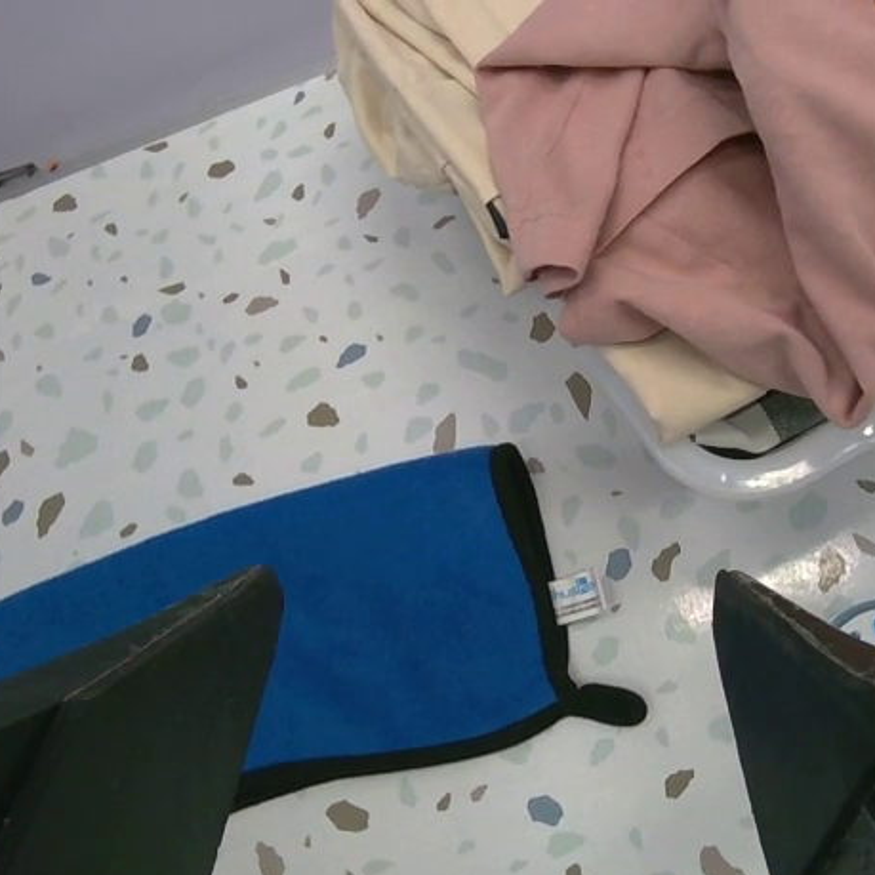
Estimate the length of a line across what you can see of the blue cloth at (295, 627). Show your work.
Real size ≈ 14.1 cm
Edges: (270, 500), (327, 781)
Size in pixels = √((327 − 270)² + (781 − 500)²) = 287 px
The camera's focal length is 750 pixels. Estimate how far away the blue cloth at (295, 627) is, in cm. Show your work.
Depth = focal length × real size / size in pixels = 750 × 14.1 / 287 = 36.8 cm
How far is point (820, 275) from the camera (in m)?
0.220
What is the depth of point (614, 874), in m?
0.313
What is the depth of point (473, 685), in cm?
34.2
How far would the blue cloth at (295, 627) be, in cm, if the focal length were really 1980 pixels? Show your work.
Depth = focal length × real size / size in pixels = 1980 × 14.1 / 287 = 97.3 cm
